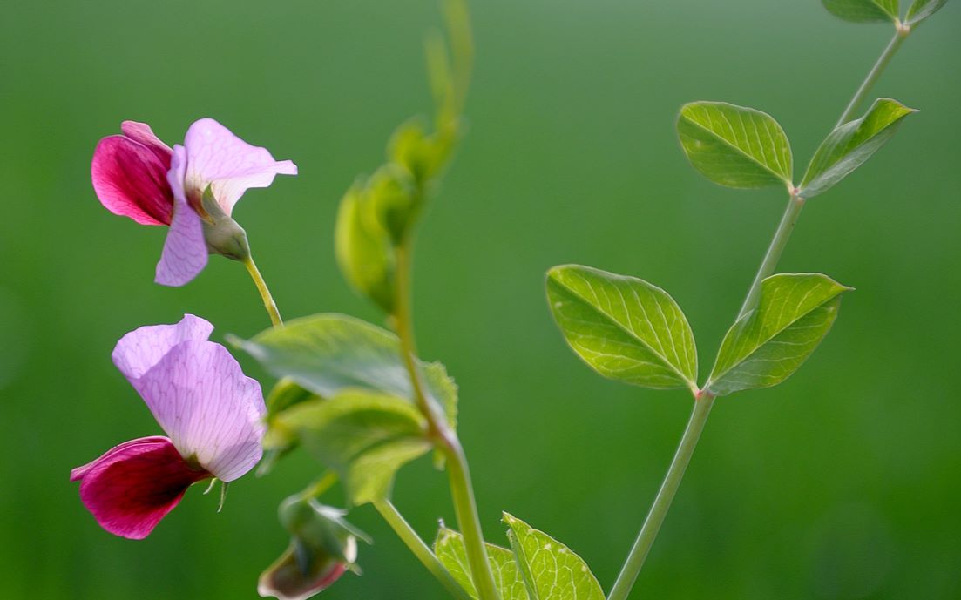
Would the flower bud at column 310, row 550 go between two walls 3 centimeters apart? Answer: yes
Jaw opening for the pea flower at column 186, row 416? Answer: 2.8 centimeters
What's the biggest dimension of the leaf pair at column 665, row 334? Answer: 4.4 centimeters
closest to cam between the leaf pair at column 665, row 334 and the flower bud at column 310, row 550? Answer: the flower bud
